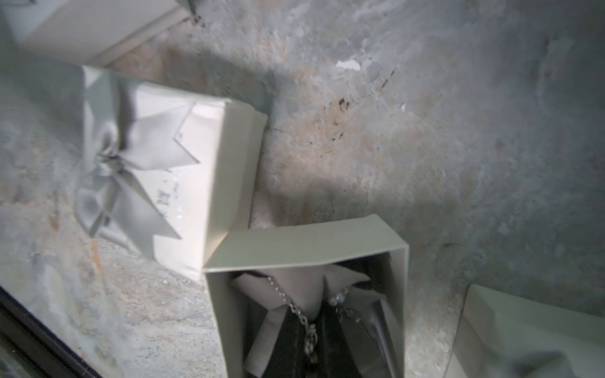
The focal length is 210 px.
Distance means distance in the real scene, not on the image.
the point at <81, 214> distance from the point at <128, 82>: 59 mm
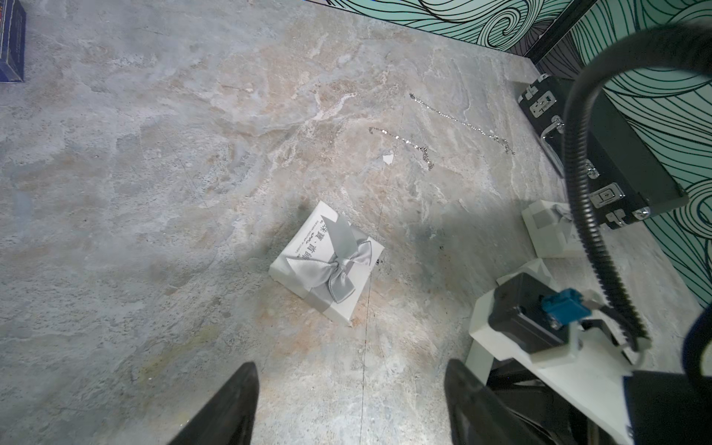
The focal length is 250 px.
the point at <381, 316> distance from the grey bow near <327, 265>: 82 mm
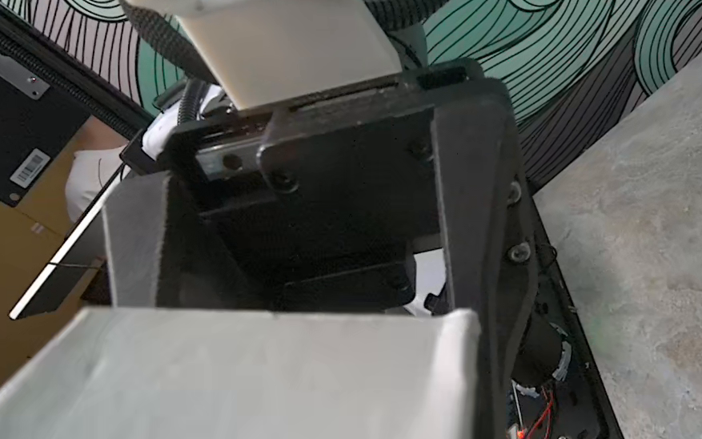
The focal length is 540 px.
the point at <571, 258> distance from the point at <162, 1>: 540 mm
